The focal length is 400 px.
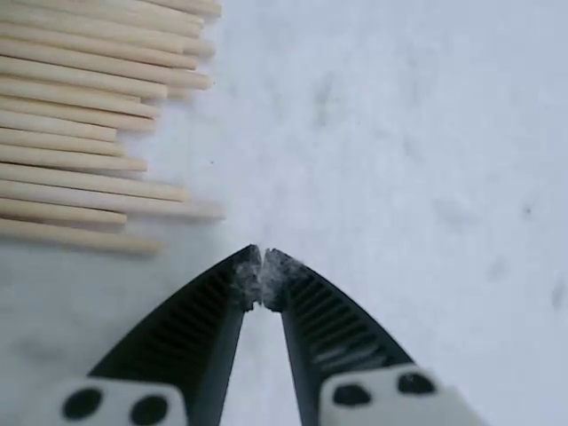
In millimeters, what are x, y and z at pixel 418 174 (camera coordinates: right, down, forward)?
(55, -17, 177)

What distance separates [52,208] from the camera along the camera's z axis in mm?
136

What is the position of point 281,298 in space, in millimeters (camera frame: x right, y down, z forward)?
(-3, 25, 116)

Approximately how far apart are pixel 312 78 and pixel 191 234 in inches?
3.33

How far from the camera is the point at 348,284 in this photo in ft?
0.52

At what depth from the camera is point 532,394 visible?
17.0 centimetres

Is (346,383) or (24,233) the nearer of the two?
(346,383)

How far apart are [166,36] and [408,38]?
11.0 cm

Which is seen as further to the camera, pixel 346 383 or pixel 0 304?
pixel 0 304

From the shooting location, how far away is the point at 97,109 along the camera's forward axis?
0.15 m

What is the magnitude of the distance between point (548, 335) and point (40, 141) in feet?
0.72

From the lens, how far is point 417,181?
0.18 metres

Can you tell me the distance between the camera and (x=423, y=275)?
168 mm

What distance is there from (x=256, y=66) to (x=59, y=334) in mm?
124

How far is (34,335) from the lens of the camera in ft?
0.43

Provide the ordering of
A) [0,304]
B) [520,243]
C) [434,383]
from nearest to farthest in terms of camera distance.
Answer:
[434,383] < [0,304] < [520,243]

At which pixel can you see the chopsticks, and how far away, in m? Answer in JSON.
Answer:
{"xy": [89, 116], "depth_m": 0.144}

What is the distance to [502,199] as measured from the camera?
185 millimetres
